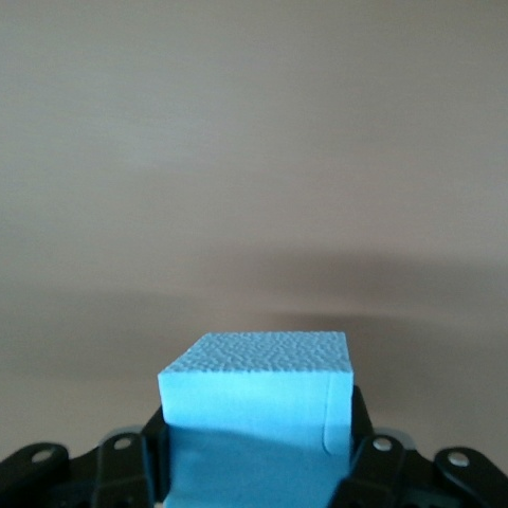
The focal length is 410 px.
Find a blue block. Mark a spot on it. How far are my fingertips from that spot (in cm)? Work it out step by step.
Where the fingertips would meet: at (269, 404), depth ≈ 16.4 cm
Blue block: at (257, 402), depth ≈ 12.3 cm
Forward = object depth − fingertip depth = 12.3 − 16.4 = -4.1 cm
Right of the fingertips ≈ -0.1 cm
Down from the fingertips ≈ -1.6 cm
Total distance = √(forward² + right² + down²) = √((-4.1)² + (-0.1)² + (-1.6)²) = 4.4 cm
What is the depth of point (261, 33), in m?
0.25
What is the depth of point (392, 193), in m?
0.27
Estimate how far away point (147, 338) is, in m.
0.28
